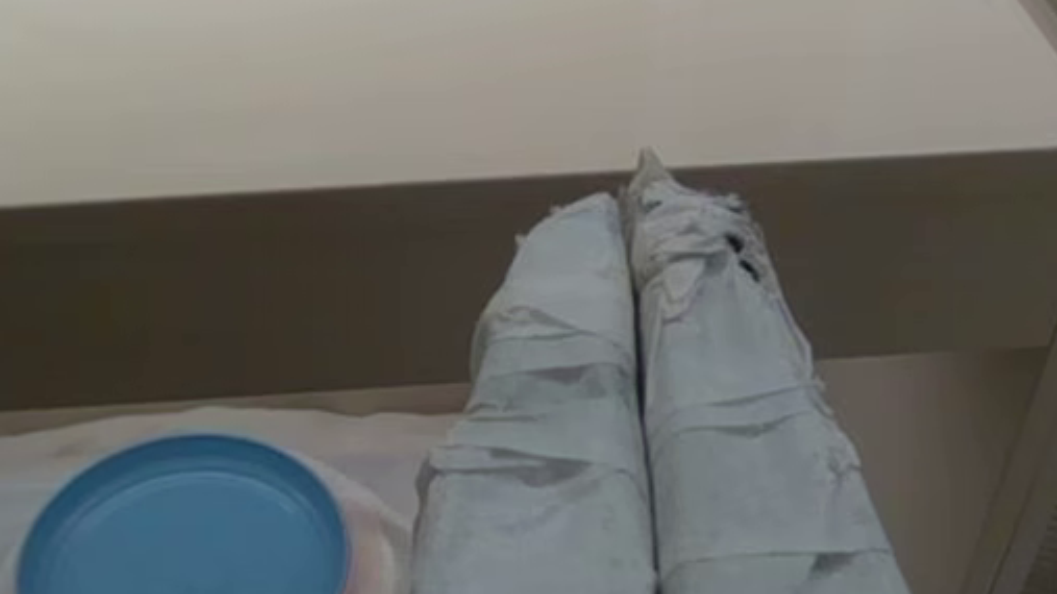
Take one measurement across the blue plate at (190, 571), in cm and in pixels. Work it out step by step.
Physical span ≈ 19.3 cm
Opposite edges: (17, 571), (347, 571)
Apparent span = 347 − 17 = 330 px
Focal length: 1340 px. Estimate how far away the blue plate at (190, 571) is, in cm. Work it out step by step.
Depth = focal length × physical span / apparent span = 1340 × 19.3 / 330 = 78.4 cm
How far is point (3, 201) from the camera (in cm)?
41.5
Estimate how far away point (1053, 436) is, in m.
0.55
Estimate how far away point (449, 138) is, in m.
0.44
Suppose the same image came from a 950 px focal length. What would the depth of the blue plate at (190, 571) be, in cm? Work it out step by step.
Depth = focal length × physical span / apparent span = 950 × 19.3 / 330 = 55.6 cm
